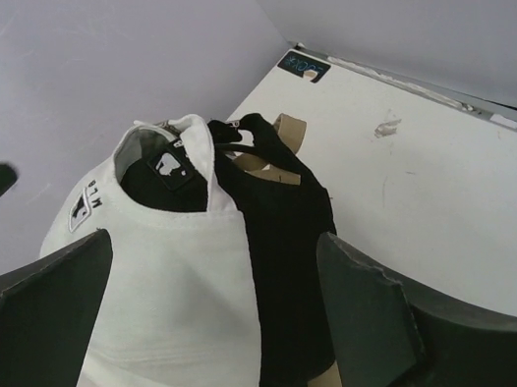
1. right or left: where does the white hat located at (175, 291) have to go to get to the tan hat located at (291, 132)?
Right
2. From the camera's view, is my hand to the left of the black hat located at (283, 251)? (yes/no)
Yes
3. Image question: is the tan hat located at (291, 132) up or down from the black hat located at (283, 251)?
Up
